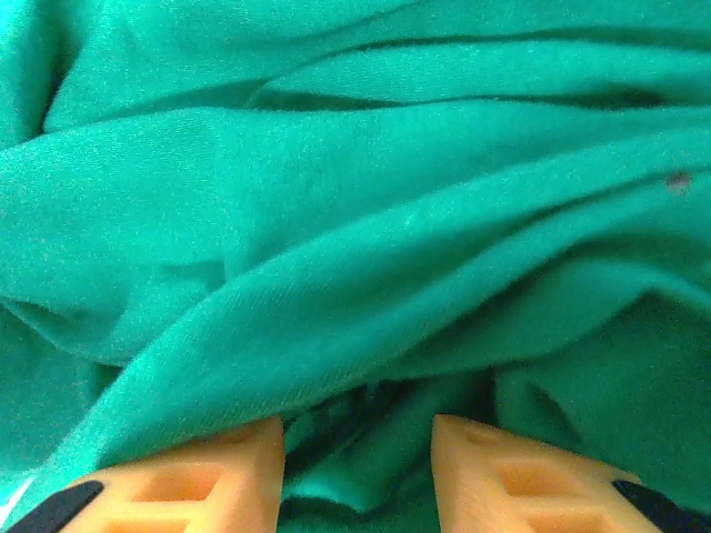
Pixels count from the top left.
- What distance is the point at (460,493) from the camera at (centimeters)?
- That's 7.2 centimeters.
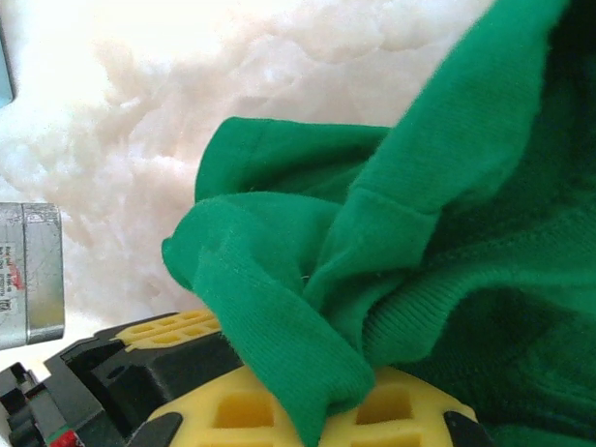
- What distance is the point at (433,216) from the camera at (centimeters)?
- That's 6.9 centimeters.
